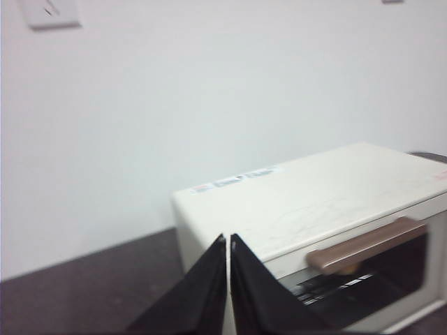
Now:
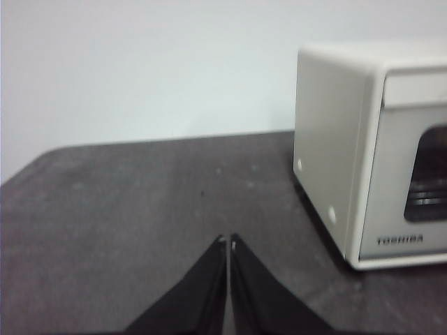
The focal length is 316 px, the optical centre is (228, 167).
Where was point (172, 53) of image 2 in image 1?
[49, 182]
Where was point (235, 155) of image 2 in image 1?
[132, 272]
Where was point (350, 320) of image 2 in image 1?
out of view
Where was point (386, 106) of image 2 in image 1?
hidden
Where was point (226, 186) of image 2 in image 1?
[129, 320]
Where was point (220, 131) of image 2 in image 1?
[113, 241]
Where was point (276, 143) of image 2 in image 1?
[171, 245]
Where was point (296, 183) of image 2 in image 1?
hidden
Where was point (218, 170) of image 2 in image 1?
[118, 299]
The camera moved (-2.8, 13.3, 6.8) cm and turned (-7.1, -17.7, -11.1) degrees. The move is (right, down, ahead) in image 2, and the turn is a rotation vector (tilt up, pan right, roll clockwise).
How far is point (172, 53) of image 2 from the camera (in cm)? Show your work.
In image 1: (49, 182)
Lens distortion: small
Corrected for the turn = (49, 182) rotated by (7.1, 17.7, 11.1) degrees = (165, 121)
Parallax in y = 121 - 53 = 68 px
Pixels from centre = 121 - 167 = -46 px
Depth = (focal length · move down - pixels from centre · move ahead) / parallax = (316 · 13.3 - (-46) · 6.8) / 68 = (4202.8 - (-312.8)) / 68 = 4515.6 / 68 = 66.4 cm
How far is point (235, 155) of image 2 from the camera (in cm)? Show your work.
In image 1: (132, 272)
Lens distortion: small
Corrected for the turn = (132, 272) rotated by (7.1, 17.7, 11.1) degrees = (220, 216)
Parallax in y = 216 - 155 = 61 px
Pixels from centre = 216 - 167 = 49 px
Depth = (focal length · move down - pixels from centre · move ahead) / parallax = (316 · 13.3 - 49 · 6.8) / 61 = (4202.8 - 333.2) / 61 = 3869.6 / 61 = 63.4 cm
